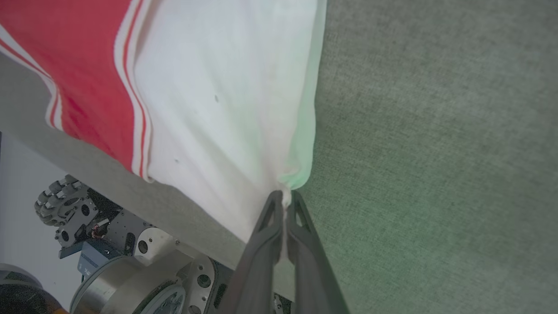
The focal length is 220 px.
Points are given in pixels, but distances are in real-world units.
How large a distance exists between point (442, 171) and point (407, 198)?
20 mm

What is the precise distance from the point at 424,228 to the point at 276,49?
11.3 centimetres

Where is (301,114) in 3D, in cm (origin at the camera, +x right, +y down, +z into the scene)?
(1.0, -2.0, 10.4)

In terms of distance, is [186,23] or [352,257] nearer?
[186,23]

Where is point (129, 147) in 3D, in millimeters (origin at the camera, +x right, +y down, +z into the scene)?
(-87, -6, 132)

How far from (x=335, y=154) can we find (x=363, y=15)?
63mm

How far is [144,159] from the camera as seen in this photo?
13.1 cm

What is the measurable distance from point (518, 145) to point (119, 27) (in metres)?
0.193

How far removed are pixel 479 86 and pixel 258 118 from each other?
9.6 centimetres

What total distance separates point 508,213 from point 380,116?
0.074m

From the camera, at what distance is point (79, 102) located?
0.131 meters

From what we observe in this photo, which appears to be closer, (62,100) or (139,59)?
(139,59)

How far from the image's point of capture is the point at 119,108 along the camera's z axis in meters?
0.125

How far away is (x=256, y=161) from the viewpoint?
113 mm

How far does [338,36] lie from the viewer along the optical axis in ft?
0.326

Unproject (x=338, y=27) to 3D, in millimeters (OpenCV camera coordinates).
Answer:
(26, -57, 98)

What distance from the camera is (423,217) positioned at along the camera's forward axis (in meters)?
0.112

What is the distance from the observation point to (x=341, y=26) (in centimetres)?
9.8

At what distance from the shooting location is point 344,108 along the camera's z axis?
108 mm

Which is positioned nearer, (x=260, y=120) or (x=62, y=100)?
(x=260, y=120)

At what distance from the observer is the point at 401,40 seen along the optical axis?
9.3cm
